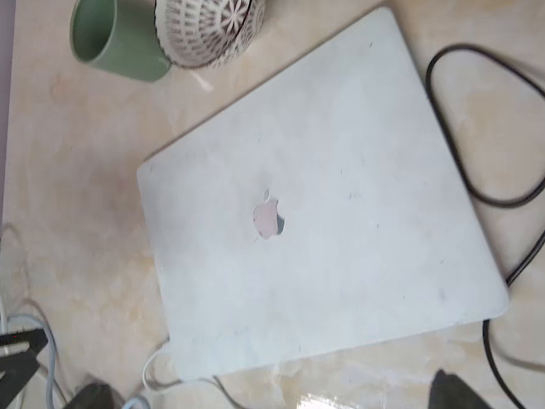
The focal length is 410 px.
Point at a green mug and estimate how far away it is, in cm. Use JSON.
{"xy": [122, 13], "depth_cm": 38.5}
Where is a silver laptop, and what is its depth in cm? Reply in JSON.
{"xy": [316, 235], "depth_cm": 32.8}
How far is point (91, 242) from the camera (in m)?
0.52
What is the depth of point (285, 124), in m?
0.35
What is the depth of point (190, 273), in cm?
40.1
